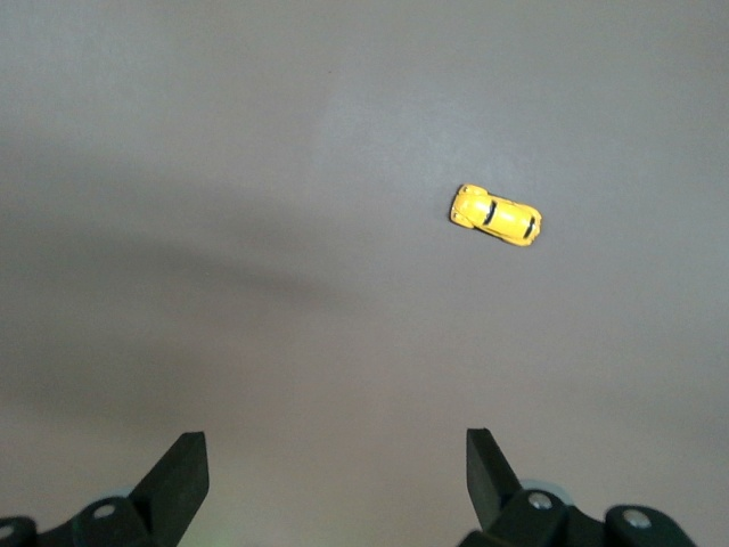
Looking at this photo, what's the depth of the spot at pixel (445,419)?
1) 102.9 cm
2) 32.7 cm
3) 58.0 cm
3
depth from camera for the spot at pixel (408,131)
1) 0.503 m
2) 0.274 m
1
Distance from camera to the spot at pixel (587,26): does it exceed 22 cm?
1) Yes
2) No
1
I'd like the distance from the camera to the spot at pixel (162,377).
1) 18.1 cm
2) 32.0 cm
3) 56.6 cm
3
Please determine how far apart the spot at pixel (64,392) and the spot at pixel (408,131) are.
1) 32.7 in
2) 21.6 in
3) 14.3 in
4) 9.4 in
2
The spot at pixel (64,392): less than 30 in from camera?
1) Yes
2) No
1
